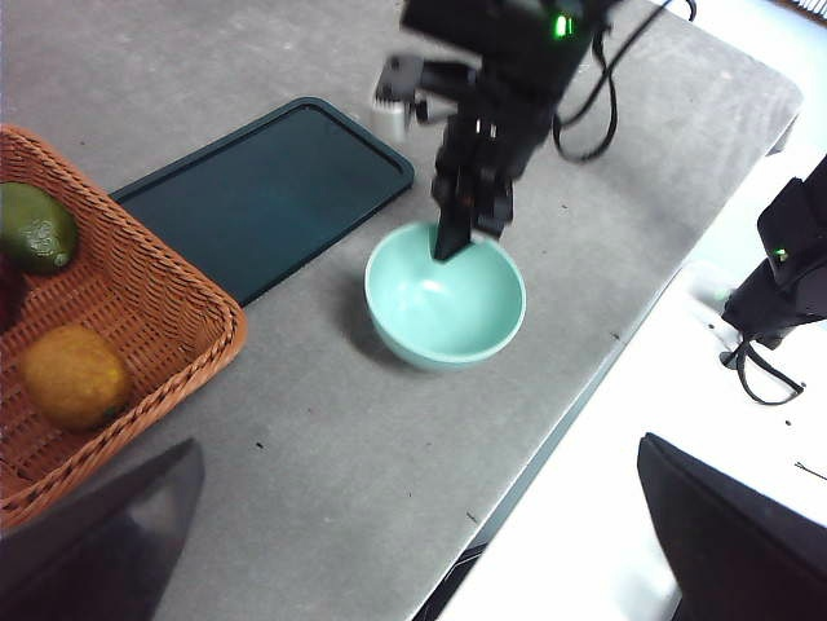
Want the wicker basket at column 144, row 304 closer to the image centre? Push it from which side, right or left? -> left
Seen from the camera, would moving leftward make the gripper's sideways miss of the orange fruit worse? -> no
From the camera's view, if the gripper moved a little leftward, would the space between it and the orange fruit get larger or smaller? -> smaller
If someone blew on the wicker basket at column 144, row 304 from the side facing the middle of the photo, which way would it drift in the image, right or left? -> left
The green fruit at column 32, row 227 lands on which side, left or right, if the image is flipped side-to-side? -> right
